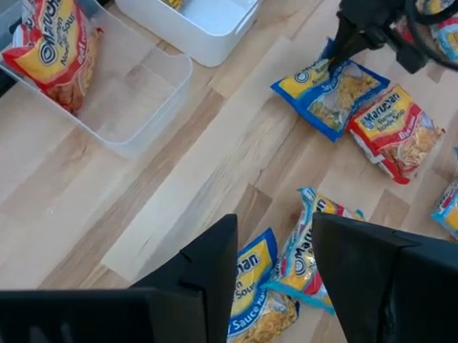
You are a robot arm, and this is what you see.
Q1. wrist cam: the white bin at x=208, y=39 above or below the jaws' center line, how far
A1. 8.3 centimetres up

Q2. How far do I need to slide sideways to line up with the packet at x=326, y=94?
A2. 10.4 centimetres right

Q3. How much do the fingers need to go left or right to get in line with the white bin at x=208, y=39?
A3. 5.9 centimetres left

